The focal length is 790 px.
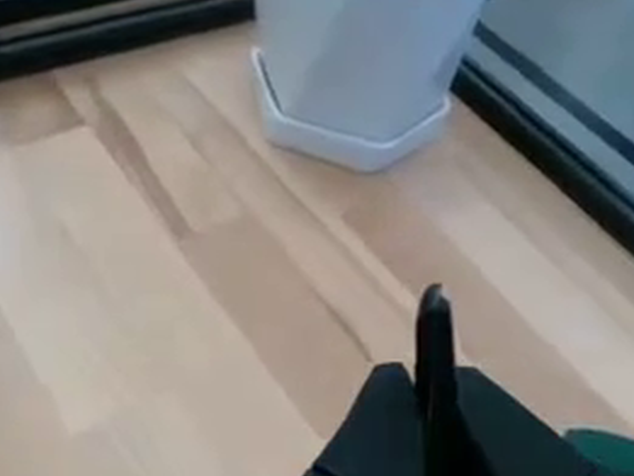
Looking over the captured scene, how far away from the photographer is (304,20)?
0.427m

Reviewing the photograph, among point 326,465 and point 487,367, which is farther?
point 487,367

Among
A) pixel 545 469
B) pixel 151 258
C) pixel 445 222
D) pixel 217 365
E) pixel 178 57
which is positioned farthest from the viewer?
pixel 178 57

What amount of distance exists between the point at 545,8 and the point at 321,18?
216.1cm

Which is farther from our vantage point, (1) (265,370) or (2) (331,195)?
(2) (331,195)

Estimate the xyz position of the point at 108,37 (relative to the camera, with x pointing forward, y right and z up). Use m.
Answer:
(0.531, -0.136, 0.131)

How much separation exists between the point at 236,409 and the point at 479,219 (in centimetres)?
19.9

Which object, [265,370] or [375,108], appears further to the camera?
[375,108]

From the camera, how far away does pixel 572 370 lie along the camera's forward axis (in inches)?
16.23

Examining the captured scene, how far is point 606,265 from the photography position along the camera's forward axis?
470mm

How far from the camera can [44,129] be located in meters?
0.479

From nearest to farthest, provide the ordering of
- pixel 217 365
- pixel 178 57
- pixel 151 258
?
pixel 217 365 → pixel 151 258 → pixel 178 57

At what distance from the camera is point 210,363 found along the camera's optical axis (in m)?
0.386

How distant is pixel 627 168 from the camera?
1.911m

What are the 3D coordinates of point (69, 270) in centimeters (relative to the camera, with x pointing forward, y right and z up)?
(41.2, -12.7, -1.7)

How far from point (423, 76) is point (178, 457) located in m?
0.243

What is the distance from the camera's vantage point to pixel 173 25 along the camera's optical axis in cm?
55.6

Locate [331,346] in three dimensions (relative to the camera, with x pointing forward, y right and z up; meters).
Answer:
(0.402, 0.008, -0.055)

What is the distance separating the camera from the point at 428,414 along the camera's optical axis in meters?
0.089

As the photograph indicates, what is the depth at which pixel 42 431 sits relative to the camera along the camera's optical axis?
1.149 ft

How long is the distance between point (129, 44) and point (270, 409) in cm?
28.8

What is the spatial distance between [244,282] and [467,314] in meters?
0.123

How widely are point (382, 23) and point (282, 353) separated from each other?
17.6 cm
